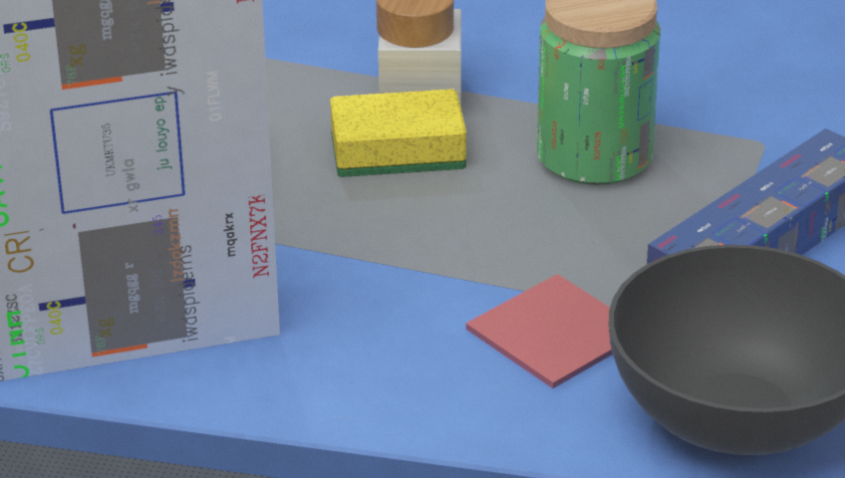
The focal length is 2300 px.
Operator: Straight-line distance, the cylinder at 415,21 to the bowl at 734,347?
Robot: 34 centimeters or so.
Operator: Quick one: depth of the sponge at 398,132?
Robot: It's 151 centimeters away.
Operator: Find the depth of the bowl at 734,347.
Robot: Estimated at 135 centimeters.
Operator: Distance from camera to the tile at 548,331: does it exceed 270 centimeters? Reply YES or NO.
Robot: NO
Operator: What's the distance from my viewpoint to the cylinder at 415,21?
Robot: Close to 154 centimeters.
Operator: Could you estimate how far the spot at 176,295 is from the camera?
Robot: The camera is 135 centimeters from the spot at 176,295.
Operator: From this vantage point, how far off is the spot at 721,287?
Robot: 136 centimeters, roughly.
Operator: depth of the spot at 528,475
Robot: Roughly 128 centimeters.
